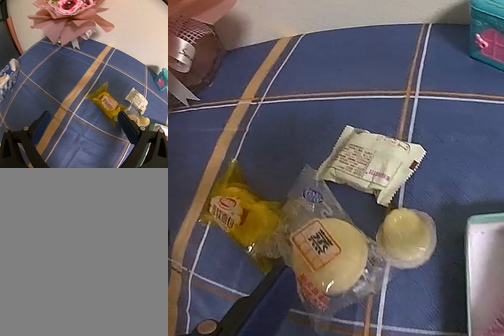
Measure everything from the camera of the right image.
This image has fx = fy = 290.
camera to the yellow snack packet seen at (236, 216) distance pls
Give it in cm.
22.3
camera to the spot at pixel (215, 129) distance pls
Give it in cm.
36.8
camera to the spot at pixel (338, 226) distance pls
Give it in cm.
20.1
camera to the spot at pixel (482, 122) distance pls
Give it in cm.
24.3
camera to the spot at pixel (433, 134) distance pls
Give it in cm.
25.3
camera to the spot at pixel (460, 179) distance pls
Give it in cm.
22.2
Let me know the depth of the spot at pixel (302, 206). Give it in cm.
20.6
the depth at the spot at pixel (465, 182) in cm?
22.0
